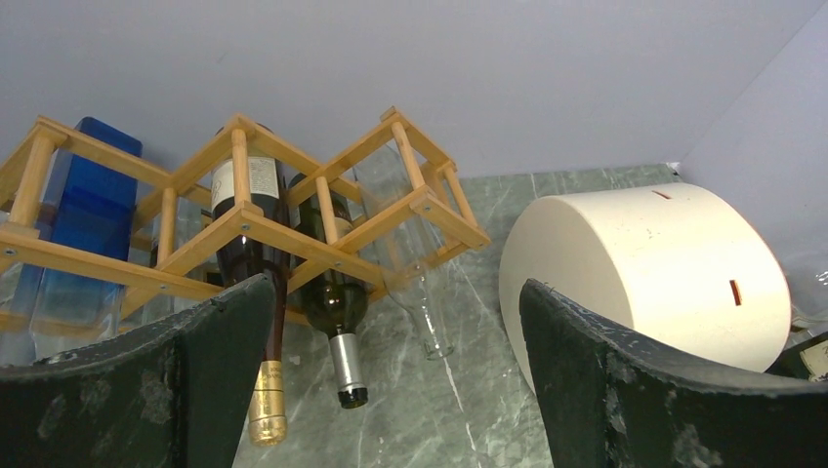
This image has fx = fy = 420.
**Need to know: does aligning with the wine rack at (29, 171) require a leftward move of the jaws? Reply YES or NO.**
YES

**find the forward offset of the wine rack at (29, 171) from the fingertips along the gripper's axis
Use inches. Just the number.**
6.2

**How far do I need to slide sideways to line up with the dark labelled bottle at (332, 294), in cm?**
left: 8.0

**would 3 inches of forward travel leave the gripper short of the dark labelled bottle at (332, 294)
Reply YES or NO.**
YES

